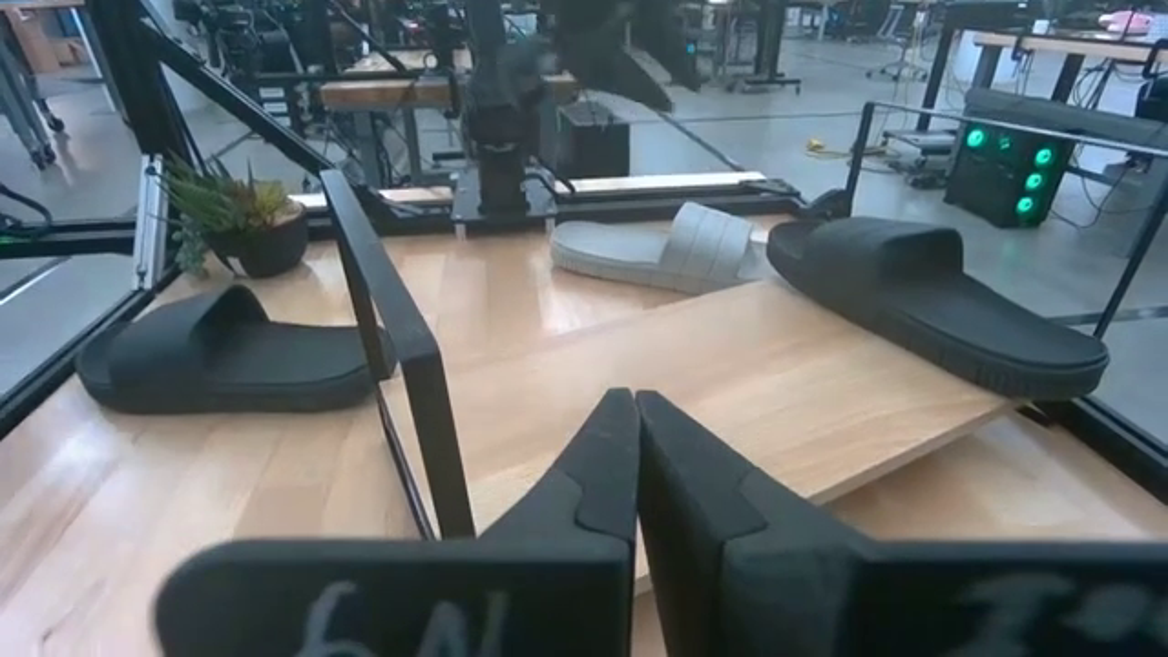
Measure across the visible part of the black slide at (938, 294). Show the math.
True size: about 23.3 cm
Edge pixels: (797, 221), (1098, 377)
Size in the image = sqrt((1098 - 797)^2 + (377 - 221)^2) = 339 px
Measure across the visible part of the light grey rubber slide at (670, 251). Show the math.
True size: about 18.3 cm
Edge pixels: (564, 268), (750, 239)
Size in the image = sqrt((750 - 564)^2 + (268 - 239)^2) = 188 px
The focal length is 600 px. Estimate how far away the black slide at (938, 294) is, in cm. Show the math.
Distance from the camera = focal length * true size / size in the image = 600 * 23.3 / 339 = 41.2 cm
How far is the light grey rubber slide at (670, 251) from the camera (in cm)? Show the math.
Distance from the camera = focal length * true size / size in the image = 600 * 18.3 / 188 = 58.4 cm
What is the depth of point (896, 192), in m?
3.530
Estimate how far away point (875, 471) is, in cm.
29.9
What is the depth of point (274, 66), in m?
1.808
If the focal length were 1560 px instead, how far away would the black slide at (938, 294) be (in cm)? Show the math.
Distance from the camera = focal length * true size / size in the image = 1560 * 23.3 / 339 = 107.2 cm
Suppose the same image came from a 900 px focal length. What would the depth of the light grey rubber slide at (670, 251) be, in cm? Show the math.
Distance from the camera = focal length * true size / size in the image = 900 * 18.3 / 188 = 87.6 cm
